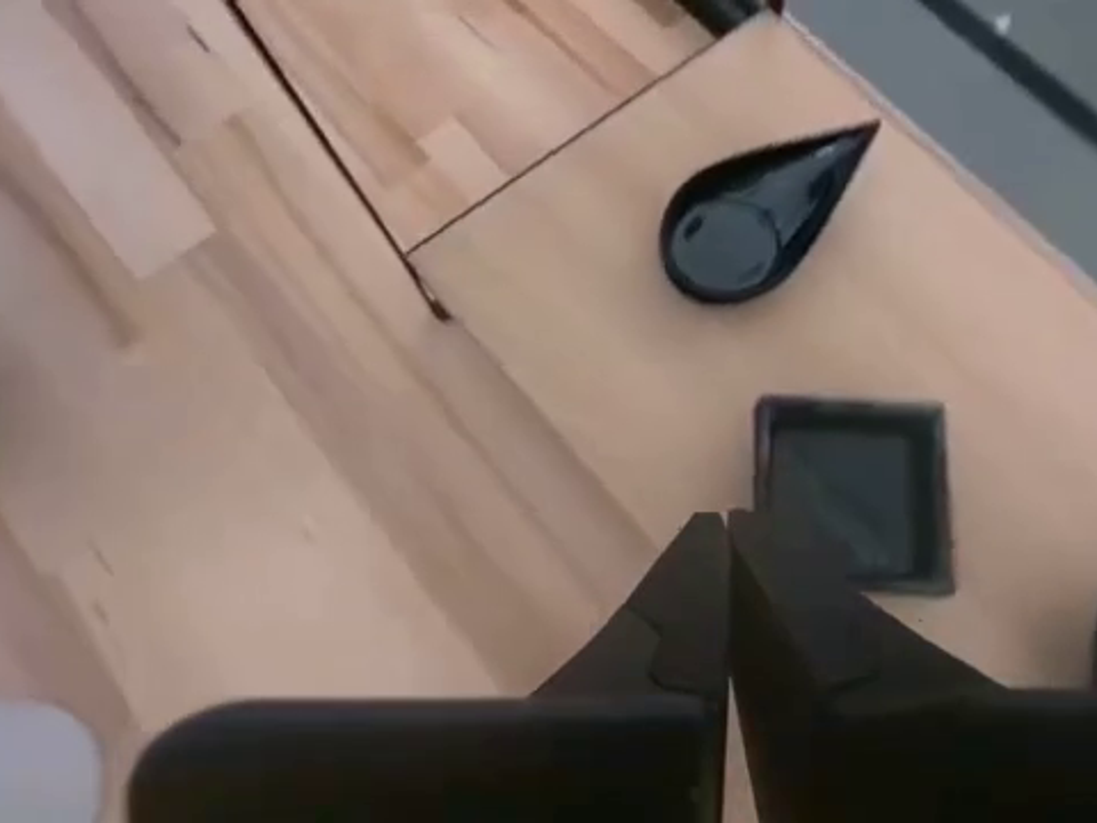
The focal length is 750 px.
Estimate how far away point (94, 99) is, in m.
0.357
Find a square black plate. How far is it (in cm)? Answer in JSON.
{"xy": [849, 453], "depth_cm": 25.2}
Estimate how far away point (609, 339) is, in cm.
28.0
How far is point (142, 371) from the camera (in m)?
0.316
